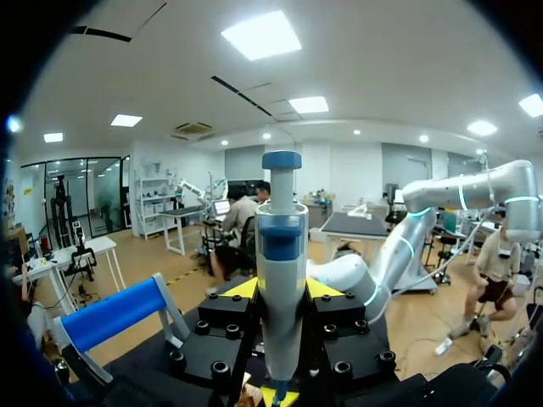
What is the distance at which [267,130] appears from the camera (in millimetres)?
4010

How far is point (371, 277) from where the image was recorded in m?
0.354

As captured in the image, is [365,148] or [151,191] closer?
[151,191]

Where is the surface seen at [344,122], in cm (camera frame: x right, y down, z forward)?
(134.9, -185.5, 323.7)

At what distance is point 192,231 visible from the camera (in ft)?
13.791

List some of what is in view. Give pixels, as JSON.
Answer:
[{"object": "pipette", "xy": [281, 254]}]

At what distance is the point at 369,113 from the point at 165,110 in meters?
3.793

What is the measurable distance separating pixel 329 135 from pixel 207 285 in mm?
4394

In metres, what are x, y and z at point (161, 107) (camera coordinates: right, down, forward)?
(-2.014, -1.788, 2.194)

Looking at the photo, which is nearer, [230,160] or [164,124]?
[164,124]

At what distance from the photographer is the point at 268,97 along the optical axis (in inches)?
98.73

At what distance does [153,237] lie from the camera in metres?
3.639

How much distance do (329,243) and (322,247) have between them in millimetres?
1728

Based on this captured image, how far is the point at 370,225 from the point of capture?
1892 mm

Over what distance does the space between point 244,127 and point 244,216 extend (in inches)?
121.89

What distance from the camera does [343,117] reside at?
3.212m

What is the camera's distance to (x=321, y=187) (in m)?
5.087

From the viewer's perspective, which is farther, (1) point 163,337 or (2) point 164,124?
(2) point 164,124
